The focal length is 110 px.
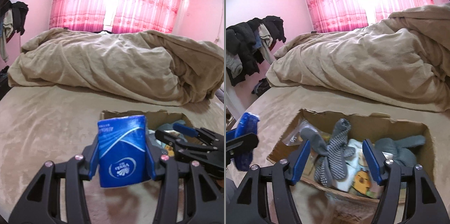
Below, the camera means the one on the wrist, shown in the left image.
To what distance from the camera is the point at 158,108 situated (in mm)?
390

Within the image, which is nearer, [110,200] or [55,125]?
[110,200]

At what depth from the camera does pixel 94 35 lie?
49.9 cm

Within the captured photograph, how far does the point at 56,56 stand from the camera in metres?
0.330

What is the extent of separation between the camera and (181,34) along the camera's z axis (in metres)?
1.708

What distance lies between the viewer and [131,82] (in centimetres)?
36.1

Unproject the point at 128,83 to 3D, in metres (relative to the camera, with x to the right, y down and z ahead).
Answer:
(0.056, -0.103, 0.364)

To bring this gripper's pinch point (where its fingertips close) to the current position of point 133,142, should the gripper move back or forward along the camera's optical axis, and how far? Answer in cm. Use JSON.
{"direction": "back", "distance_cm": 3.4}

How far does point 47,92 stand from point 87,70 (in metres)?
0.184

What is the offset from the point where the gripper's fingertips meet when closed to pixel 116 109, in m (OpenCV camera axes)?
(0.003, -0.042, 0.216)

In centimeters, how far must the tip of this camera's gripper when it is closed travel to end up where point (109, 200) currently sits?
13.9

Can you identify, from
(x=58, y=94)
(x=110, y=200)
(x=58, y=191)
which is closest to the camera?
(x=58, y=191)

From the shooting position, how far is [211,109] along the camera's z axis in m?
0.490

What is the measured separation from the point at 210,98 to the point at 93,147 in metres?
0.919

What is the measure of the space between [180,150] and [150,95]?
317 mm

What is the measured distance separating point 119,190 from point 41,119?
0.280 meters

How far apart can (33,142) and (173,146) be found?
0.990ft

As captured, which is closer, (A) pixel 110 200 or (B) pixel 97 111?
(A) pixel 110 200

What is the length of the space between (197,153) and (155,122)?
188 millimetres

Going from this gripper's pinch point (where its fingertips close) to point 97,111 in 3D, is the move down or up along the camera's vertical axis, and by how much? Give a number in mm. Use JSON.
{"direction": "up", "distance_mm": 36}

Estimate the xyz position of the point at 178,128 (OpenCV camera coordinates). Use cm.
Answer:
(13.8, 3.5, 18.8)

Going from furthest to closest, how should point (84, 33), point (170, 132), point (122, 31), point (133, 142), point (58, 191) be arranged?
1. point (122, 31)
2. point (84, 33)
3. point (170, 132)
4. point (133, 142)
5. point (58, 191)

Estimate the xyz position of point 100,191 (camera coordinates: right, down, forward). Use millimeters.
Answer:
(-27, 155, 163)

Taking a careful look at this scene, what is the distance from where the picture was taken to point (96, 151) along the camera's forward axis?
0.090 metres

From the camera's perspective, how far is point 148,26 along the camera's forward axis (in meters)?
1.839

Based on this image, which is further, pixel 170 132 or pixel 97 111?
pixel 97 111

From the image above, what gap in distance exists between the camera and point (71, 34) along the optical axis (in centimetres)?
49.7
